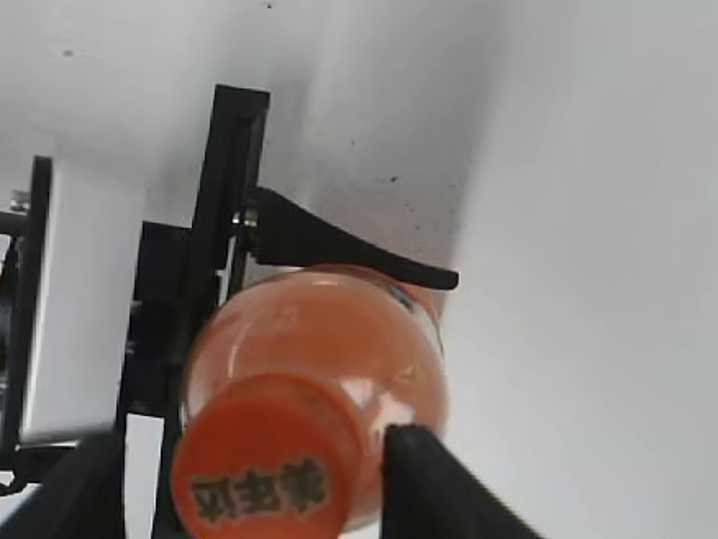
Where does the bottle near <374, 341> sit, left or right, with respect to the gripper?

Right.

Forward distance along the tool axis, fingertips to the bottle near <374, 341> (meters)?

0.038 m.

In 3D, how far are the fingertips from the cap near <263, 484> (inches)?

0.1 in.

